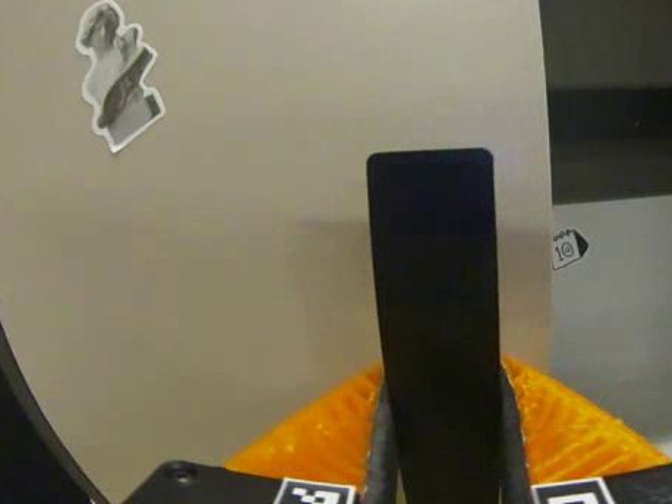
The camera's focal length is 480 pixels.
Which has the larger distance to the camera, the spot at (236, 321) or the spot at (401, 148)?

spot at (236, 321)

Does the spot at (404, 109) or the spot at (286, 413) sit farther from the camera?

spot at (286, 413)

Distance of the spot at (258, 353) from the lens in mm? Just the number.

165

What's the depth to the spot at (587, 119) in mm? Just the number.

365

